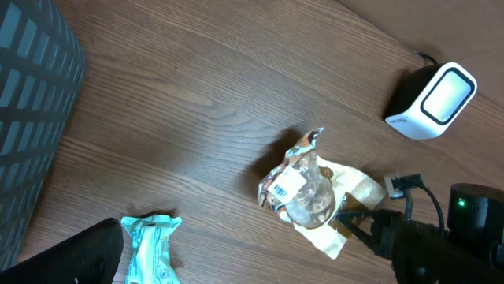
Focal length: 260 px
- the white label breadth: 45 mm
